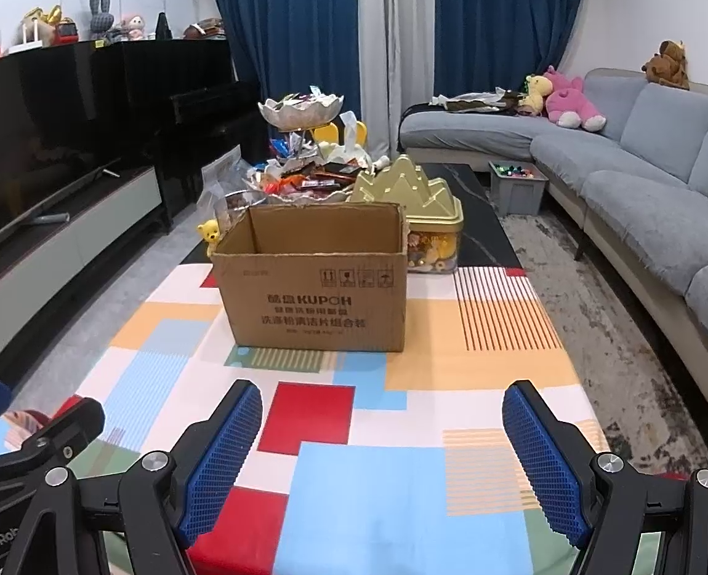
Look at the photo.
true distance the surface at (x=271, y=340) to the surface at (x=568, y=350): 904 millimeters
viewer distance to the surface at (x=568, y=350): 995 millimeters
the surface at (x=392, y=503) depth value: 319 millimeters
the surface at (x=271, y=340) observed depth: 505 millimeters
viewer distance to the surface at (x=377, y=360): 487 millimeters
